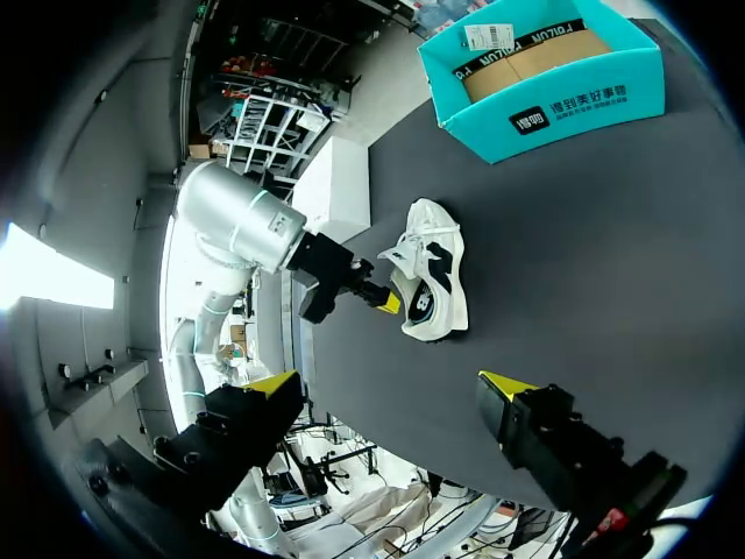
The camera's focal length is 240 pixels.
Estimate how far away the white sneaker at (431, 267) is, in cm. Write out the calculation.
True size ≈ 13.9 cm
Edge pixels: (392, 281), (461, 258)
Size in the image = √((461 − 392)² + (281 − 258)²) = 73 px
Distance = focal length × true size ÷ size in the image = 240 × 13.9 ÷ 73 = 45.7 cm
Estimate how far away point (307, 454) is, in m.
3.35
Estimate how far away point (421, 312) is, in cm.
44.4
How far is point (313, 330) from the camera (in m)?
1.04
